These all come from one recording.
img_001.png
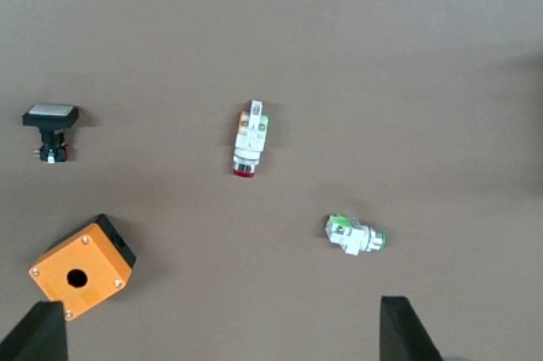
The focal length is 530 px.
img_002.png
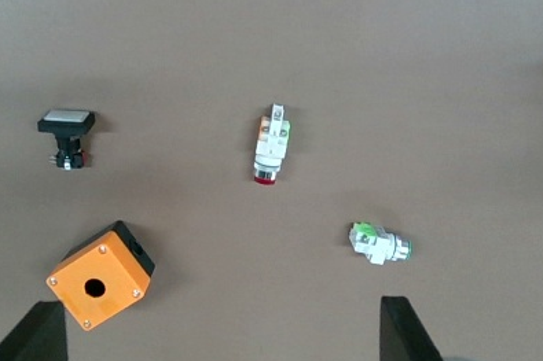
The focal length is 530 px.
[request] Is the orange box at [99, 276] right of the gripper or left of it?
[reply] left
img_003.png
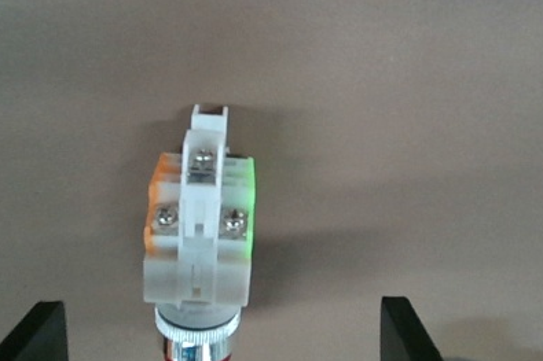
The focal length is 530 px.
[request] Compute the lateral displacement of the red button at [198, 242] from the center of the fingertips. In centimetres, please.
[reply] 0.6 cm left
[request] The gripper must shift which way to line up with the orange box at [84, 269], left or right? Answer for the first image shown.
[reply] left
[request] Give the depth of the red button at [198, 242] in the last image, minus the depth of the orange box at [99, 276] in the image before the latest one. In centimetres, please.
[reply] -39.3 cm
